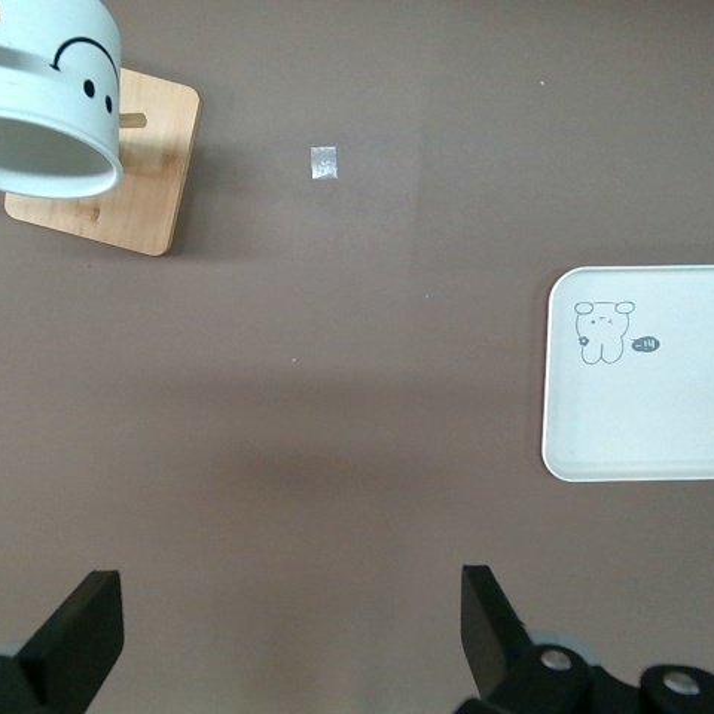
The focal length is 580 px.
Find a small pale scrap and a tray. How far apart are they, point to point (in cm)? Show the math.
Small pale scrap: at (322, 155), depth ~ 54.6 cm
Tray: at (676, 360), depth ~ 57.4 cm
Gap across the image ~ 40.5 cm
Depth gap = 57.4 - 54.6 = 2.8 cm
Distance = sqrt(gap across the image**2 + depth gap**2) = sqrt(40.5**2 + 2.8**2) = 40.6 cm
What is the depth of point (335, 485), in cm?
60.0
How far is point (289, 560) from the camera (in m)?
0.615
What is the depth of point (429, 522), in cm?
60.7
